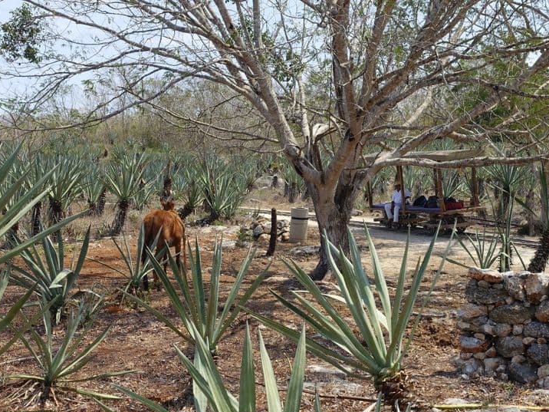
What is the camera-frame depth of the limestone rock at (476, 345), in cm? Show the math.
Edges: (459, 343), (488, 346)
Real size across the line of sight ~ 24.9 cm
Size in pixels = sqrt((488 - 459)**2 + (346 - 343)**2) = 29 px
Focal length ~ 630 px
Distance = focal length * real size / size in pixels = 630 * 24.9 / 29 = 540.9 cm
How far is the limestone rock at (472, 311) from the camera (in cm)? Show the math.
Edges: (457, 311), (487, 311)
Real size across the line of sight ~ 26.0 cm
Size in pixels = 487 - 457 = 30 px
Distance = focal length * real size / size in pixels = 630 * 26.0 / 30 = 546.0 cm
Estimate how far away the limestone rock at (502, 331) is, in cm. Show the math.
Edges: (492, 330), (511, 330)
Real size across the line of sight ~ 16.1 cm
Size in pixels = 511 - 492 = 19 px
Distance = focal length * real size / size in pixels = 630 * 16.1 / 19 = 533.8 cm
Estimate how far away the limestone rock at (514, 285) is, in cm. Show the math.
Edges: (512, 272), (516, 299)
Real size across the line of sight ~ 23.4 cm
Size in pixels = sqrt((516 - 512)**2 + (299 - 272)**2) = 27 px
Distance = focal length * real size / size in pixels = 630 * 23.4 / 27 = 546.0 cm
